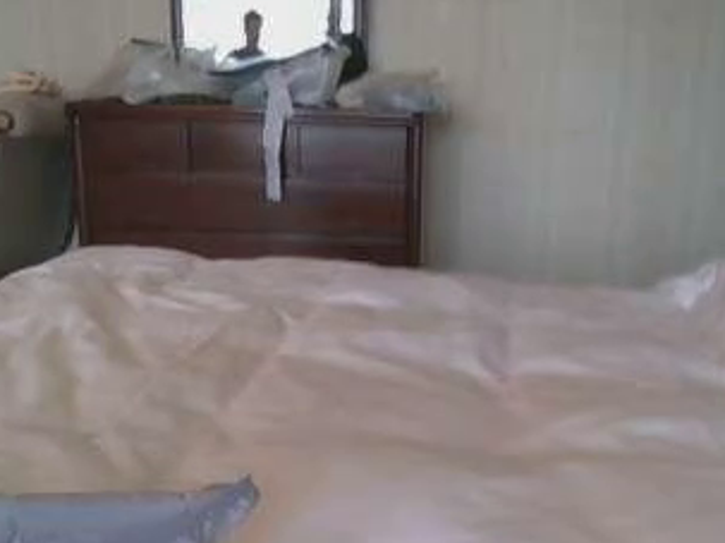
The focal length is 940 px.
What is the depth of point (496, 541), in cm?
65.1
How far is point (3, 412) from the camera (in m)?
0.858
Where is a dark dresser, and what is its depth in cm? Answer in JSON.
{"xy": [171, 175], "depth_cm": 311.2}
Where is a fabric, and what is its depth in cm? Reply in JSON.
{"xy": [506, 472], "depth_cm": 76.8}
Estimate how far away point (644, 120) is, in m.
3.483
